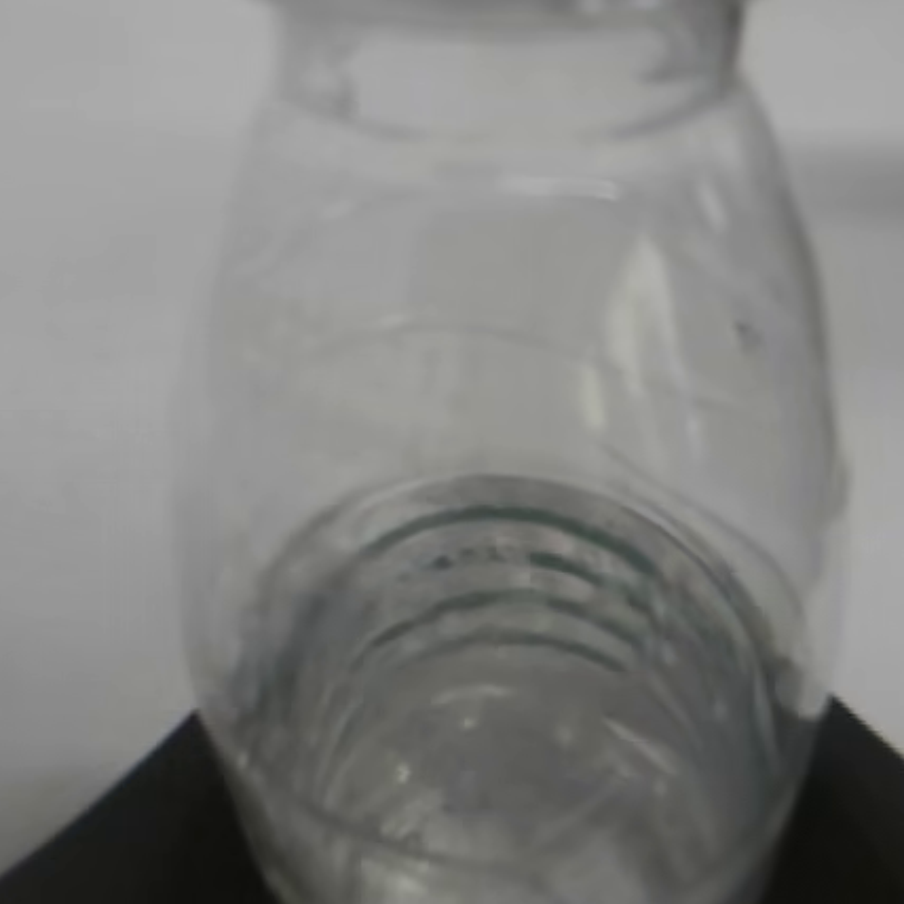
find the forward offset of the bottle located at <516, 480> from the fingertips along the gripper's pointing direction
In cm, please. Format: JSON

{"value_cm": 12.1}

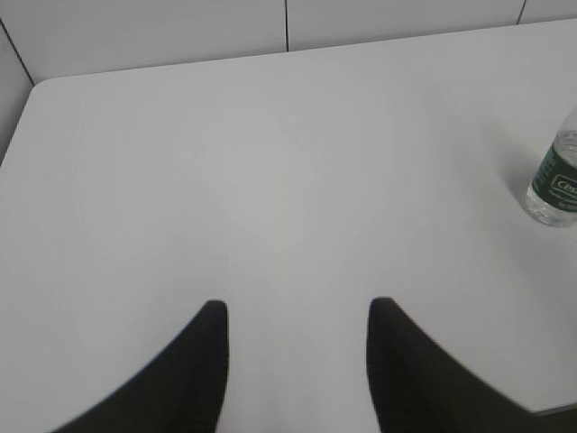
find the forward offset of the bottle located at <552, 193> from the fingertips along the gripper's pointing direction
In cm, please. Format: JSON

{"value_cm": 30.1}

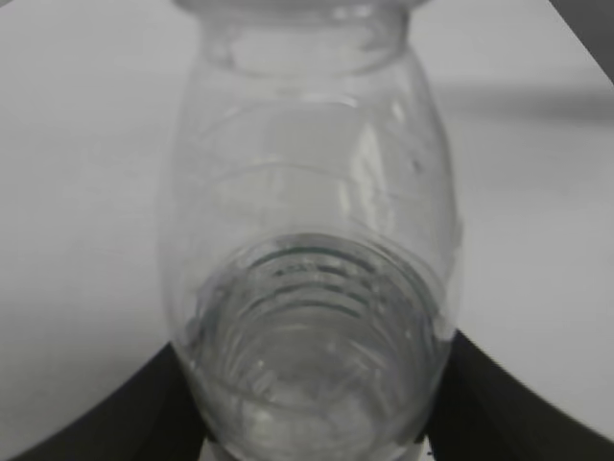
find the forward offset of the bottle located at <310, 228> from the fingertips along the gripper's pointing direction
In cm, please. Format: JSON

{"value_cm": 12.5}

